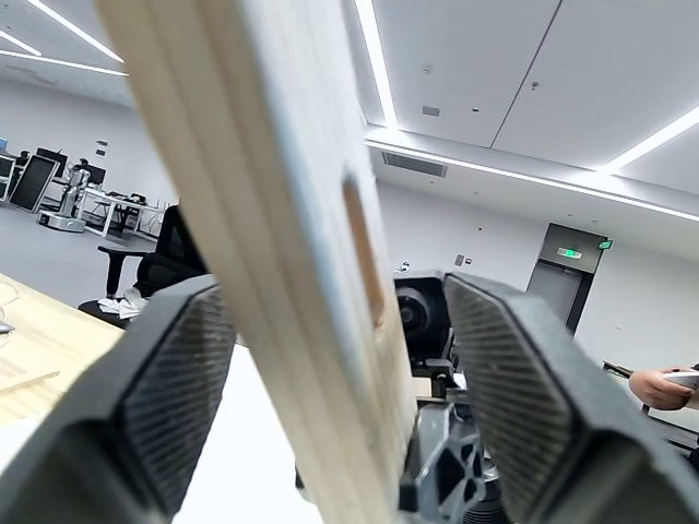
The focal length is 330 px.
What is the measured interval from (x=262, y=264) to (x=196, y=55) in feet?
0.11

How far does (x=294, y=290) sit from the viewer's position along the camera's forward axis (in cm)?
6.4

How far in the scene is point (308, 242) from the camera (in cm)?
6.1

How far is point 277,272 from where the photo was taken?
0.06 metres

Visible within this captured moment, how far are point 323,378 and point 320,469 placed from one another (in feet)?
0.09

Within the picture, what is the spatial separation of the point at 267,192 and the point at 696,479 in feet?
0.24

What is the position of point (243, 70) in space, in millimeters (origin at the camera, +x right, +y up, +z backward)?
(-16, 30, -50)

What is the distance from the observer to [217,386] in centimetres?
7.4

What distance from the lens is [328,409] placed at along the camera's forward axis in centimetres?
7.5

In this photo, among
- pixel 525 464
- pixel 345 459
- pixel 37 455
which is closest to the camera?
pixel 37 455

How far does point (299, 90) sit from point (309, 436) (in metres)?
0.07

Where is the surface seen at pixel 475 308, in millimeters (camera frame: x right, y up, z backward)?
(30, -9, -77)

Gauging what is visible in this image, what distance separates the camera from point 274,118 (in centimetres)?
5.2

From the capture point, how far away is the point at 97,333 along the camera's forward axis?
0.83 metres

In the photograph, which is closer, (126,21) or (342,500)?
(126,21)

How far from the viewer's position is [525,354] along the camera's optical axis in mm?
60

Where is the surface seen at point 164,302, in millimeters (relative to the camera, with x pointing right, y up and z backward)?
(-38, -7, -69)

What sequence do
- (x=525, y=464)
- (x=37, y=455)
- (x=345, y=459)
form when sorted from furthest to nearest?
1. (x=345, y=459)
2. (x=525, y=464)
3. (x=37, y=455)

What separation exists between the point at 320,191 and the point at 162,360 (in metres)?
0.04

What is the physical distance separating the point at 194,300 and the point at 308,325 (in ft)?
0.08

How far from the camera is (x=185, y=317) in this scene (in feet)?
0.21

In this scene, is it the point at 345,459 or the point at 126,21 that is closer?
the point at 126,21

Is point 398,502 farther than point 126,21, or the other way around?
point 398,502
